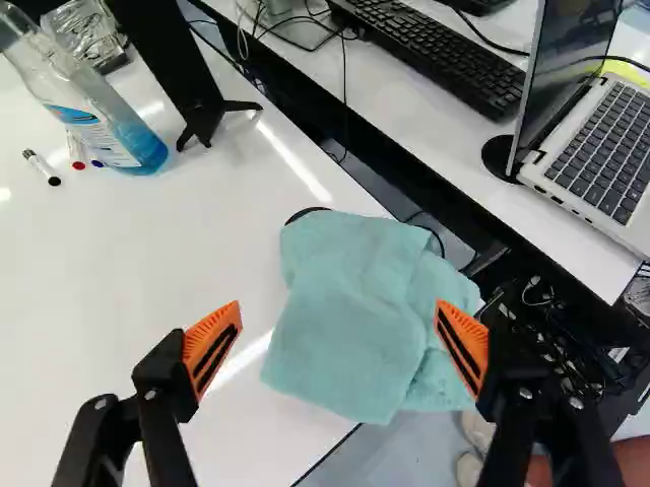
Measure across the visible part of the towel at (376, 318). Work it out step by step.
Physical size ≈ 20.2 cm
Opposite edges: (362, 422), (390, 221)
Size in the image = √((390 - 362)² + (422 - 221)²) = 203 px
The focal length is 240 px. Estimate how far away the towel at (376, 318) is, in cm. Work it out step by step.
Depth = focal length · physical size / size in the image = 240 · 20.2 / 203 = 23.9 cm
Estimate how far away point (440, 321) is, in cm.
17.1
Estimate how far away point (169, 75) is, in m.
0.251
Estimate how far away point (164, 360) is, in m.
0.108
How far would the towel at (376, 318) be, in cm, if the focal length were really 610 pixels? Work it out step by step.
Depth = focal length · physical size / size in the image = 610 · 20.2 / 203 = 60.7 cm
